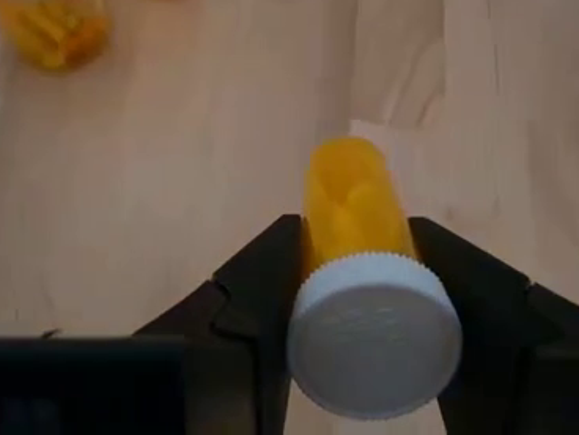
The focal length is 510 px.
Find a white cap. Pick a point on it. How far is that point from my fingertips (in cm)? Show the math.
Where the fingertips would meet: at (360, 245), depth ≈ 11.0 cm
White cap: at (375, 325), depth ≈ 7.1 cm
Ahead = object depth − fingertip depth = 7.1 − 11.0 = -3.9 cm
Right of the fingertips ≈ -0.1 cm
Down from the fingertips ≈ 0.5 cm
Straight-line distance = √(ahead² + right² + down²) = √((-3.9)² + (-0.1)² + 0.5²) = 3.9 cm
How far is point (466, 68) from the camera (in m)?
0.255
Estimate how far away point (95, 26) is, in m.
0.191
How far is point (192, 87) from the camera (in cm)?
21.4
